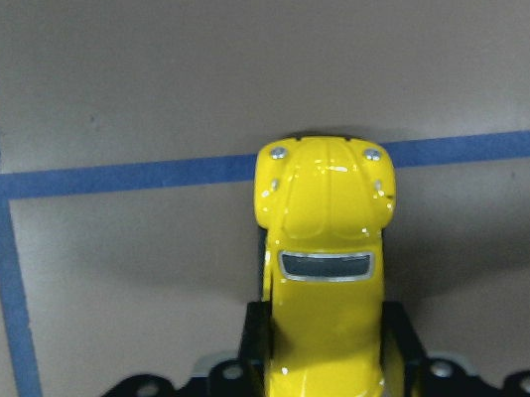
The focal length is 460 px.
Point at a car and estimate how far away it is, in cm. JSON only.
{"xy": [323, 248], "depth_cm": 14.5}
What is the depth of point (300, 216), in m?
0.146
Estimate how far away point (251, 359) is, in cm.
12.0
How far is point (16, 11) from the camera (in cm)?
16.6
